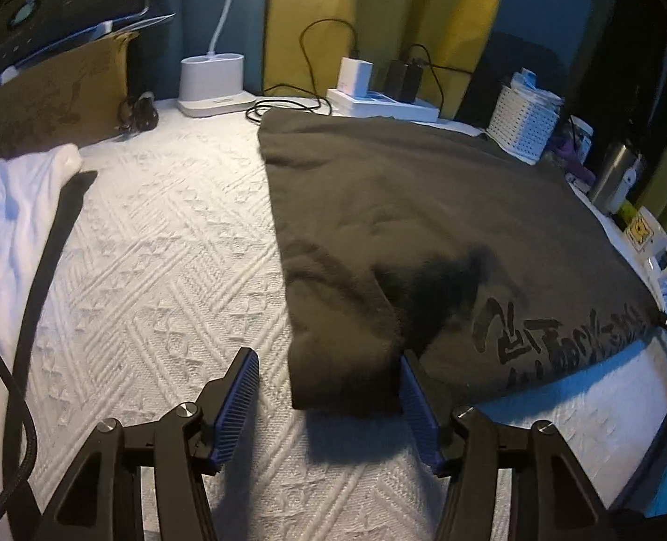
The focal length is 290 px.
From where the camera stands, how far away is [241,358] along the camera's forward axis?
103 mm

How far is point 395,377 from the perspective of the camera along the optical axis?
0.109 m

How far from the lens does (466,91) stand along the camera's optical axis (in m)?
0.415

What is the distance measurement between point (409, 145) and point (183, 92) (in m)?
0.305

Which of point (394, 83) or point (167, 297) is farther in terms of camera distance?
point (394, 83)

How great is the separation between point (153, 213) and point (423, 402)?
0.198 metres

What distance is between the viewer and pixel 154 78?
29.3 cm

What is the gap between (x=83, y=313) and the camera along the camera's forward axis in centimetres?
11.2

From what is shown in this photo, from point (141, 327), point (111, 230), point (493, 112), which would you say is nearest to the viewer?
point (141, 327)

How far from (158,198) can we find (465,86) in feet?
1.685

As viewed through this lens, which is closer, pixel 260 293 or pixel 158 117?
pixel 260 293

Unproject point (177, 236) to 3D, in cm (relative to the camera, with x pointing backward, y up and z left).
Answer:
(-16.2, 2.2, 9.8)

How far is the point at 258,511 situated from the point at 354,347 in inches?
3.10

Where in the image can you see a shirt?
(423, 217)

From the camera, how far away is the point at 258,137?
0.829 feet

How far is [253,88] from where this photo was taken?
37.1 cm

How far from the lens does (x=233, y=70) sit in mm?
310

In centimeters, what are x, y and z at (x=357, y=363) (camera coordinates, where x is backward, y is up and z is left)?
(-10.4, -3.5, -0.9)
